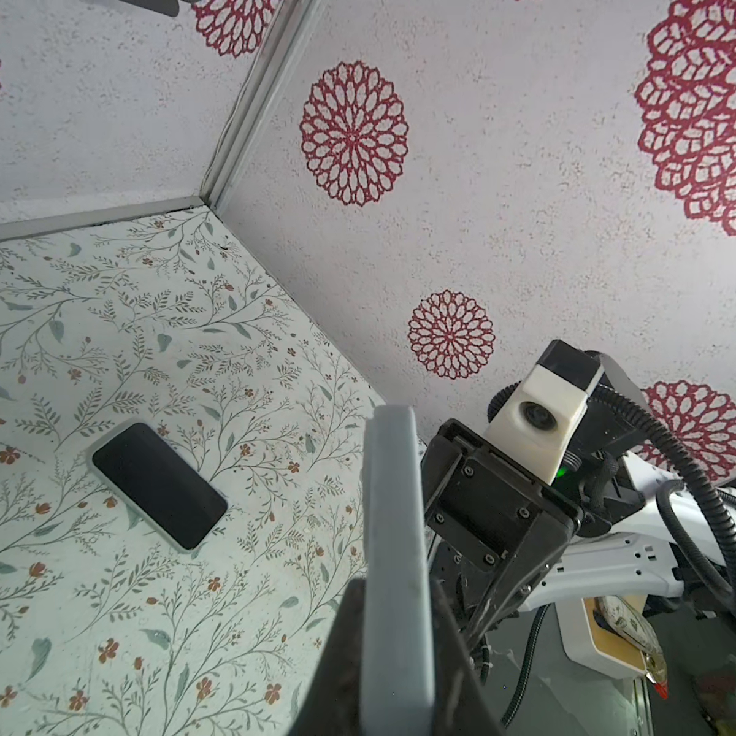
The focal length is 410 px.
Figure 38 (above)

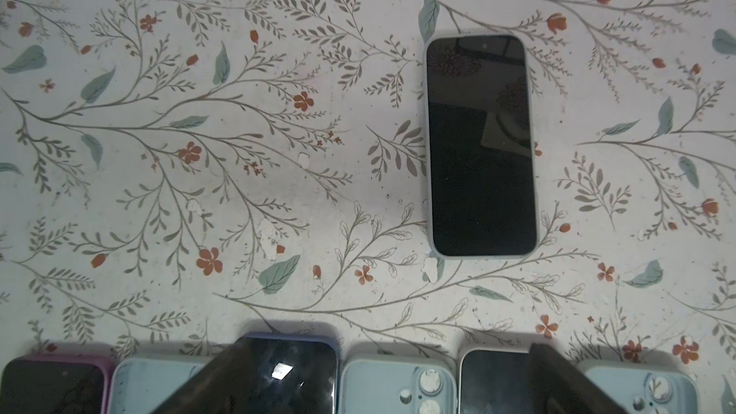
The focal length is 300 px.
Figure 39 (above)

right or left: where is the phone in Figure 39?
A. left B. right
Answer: B.
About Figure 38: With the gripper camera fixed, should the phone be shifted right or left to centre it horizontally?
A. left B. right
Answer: B.
